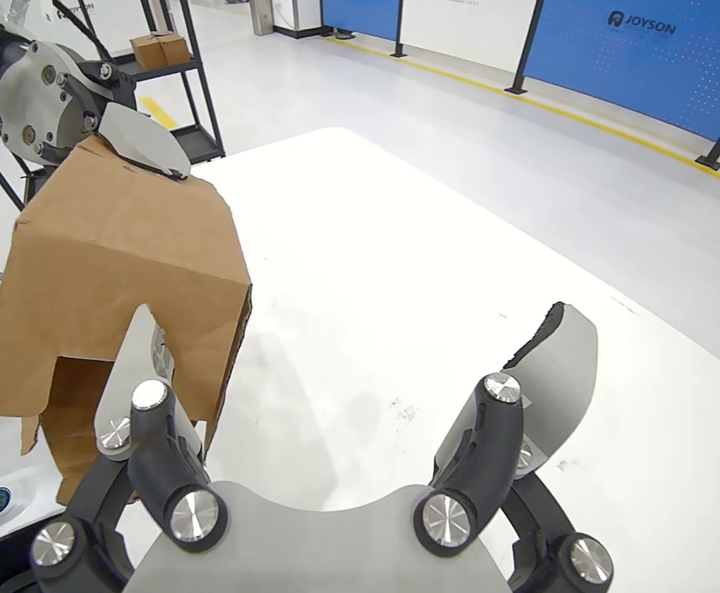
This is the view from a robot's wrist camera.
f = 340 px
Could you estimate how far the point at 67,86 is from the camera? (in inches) 6.8 in
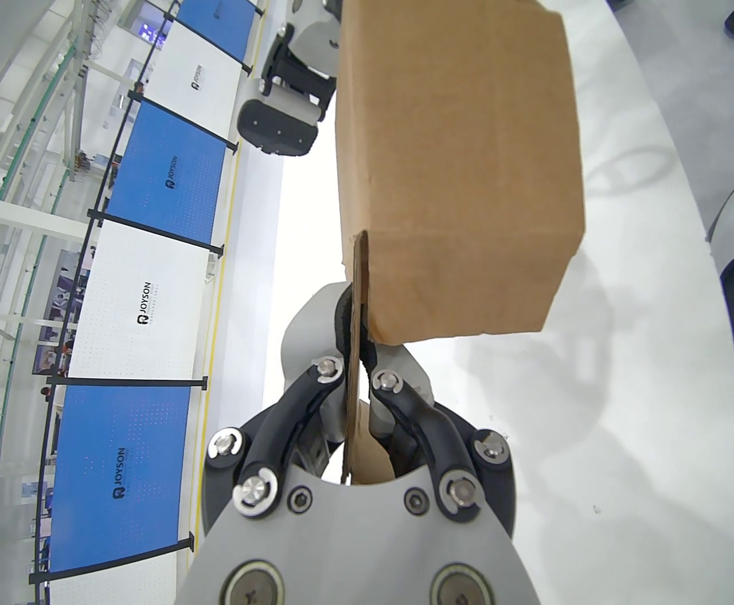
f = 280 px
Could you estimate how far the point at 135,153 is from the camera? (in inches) 95.3 in
